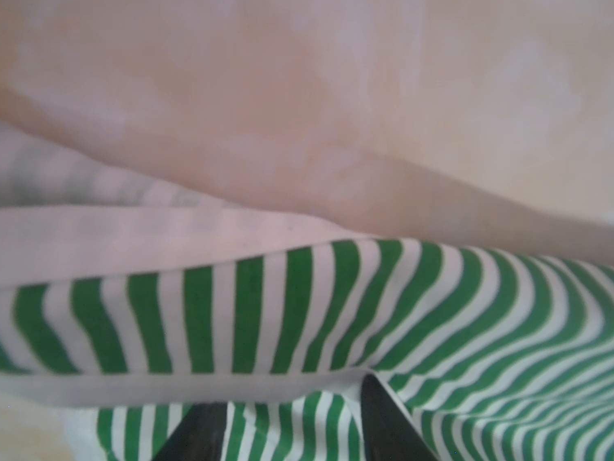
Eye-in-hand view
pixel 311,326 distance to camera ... 7.2 cm
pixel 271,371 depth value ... 7.7 cm
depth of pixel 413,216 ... 6.5 cm
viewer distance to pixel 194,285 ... 6.2 cm
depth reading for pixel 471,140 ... 6.0 cm
